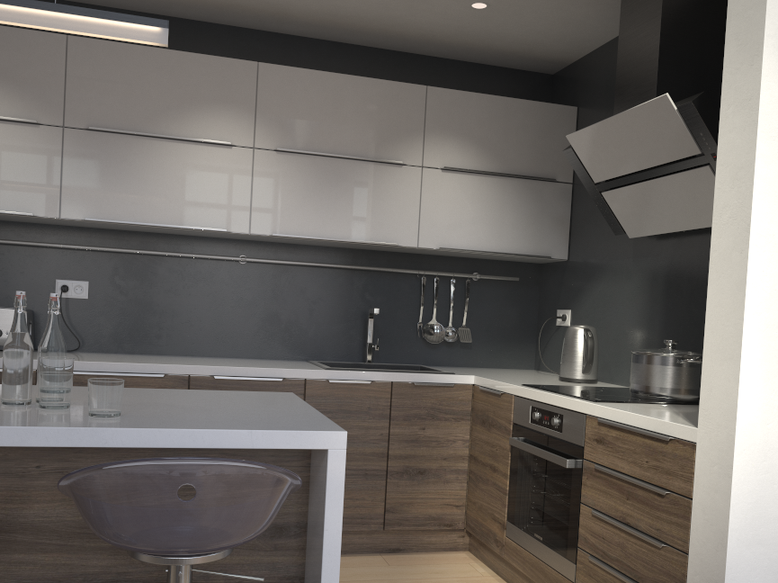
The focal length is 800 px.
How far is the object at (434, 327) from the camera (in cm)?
429.6
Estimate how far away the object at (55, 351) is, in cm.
182.5
